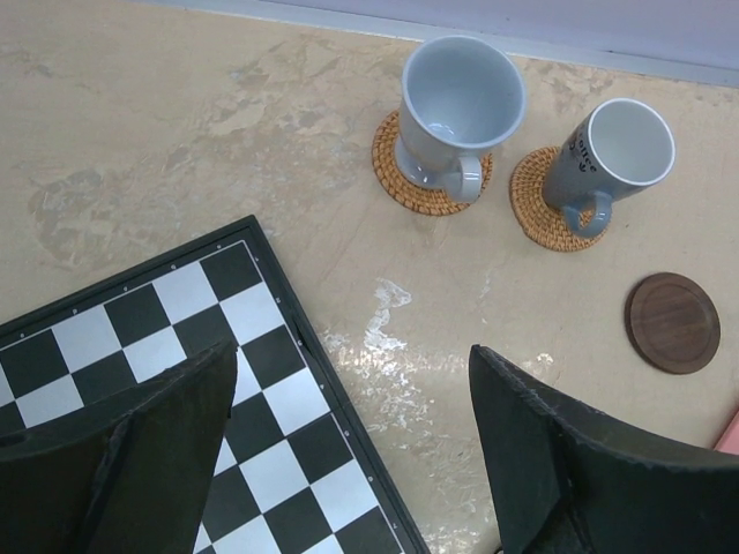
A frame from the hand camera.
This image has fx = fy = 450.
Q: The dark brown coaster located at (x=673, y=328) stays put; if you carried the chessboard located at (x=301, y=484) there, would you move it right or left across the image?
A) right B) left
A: A)
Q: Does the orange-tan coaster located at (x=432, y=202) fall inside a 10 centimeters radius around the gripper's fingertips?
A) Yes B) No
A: B)
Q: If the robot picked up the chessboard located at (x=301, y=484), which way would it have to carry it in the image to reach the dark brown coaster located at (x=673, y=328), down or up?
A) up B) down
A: A)
